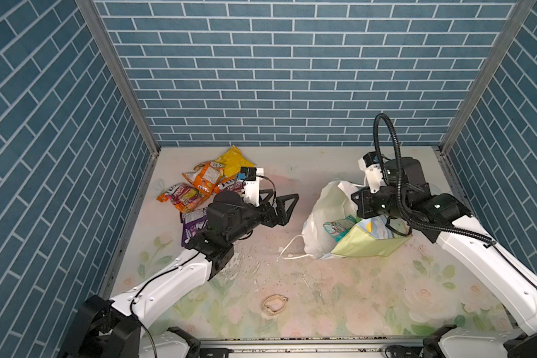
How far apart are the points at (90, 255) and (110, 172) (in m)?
0.265
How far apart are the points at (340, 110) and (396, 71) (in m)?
0.230
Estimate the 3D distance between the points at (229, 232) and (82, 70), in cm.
64.7
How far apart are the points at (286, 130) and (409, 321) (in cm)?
77.7
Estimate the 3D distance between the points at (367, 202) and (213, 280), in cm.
51.6
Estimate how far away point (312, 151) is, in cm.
124.8
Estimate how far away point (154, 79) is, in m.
1.047
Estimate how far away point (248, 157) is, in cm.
123.9
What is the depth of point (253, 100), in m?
1.117
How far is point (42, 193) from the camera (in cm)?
69.4
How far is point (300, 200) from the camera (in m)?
0.757
